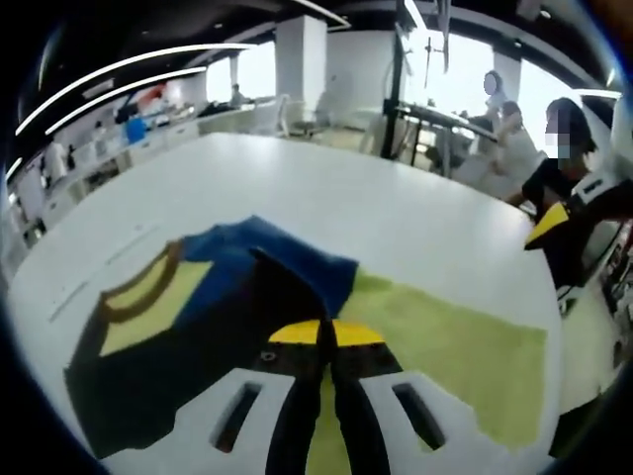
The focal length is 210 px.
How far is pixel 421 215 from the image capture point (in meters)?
0.278

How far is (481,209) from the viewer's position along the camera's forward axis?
30.7cm

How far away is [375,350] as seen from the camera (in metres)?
0.079

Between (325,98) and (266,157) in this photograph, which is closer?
(266,157)

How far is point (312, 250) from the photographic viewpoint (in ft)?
0.649

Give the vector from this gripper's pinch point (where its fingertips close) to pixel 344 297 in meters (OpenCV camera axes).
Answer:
(0.019, 0.002, 0.042)

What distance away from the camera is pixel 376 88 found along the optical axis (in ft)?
11.334

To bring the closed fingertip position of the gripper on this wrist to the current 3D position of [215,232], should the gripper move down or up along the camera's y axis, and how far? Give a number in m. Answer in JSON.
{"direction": "up", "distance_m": 0.052}

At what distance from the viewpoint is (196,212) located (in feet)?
0.888

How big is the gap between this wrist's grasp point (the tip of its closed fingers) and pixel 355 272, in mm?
65

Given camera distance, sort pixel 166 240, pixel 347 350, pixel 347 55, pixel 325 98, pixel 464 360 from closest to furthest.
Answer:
pixel 347 350, pixel 464 360, pixel 166 240, pixel 325 98, pixel 347 55

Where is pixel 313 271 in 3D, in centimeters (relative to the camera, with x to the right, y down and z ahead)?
(-1.0, 3.4, 18.3)

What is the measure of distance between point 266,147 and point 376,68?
4.258 metres

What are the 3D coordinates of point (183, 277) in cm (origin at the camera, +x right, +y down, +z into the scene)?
(-14.1, 4.4, 17.2)

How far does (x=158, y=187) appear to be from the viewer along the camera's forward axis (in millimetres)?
351

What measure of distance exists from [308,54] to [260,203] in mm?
4406

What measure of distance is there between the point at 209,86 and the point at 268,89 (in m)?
2.092

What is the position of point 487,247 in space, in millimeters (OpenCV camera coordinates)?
(220, 20, 223)

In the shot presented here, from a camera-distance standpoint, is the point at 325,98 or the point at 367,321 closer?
the point at 367,321

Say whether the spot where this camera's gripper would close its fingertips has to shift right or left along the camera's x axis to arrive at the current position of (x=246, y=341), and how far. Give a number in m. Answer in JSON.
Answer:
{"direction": "left", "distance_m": 0.054}

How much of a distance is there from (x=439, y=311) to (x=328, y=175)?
0.293 metres

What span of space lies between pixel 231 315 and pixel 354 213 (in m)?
0.194

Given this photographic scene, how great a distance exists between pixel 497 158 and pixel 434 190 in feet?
4.815

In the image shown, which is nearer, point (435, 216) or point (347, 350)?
point (347, 350)

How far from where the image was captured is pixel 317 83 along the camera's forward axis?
11.588 feet

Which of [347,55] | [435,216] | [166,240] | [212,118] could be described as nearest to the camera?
[166,240]

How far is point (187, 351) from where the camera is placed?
0.383ft
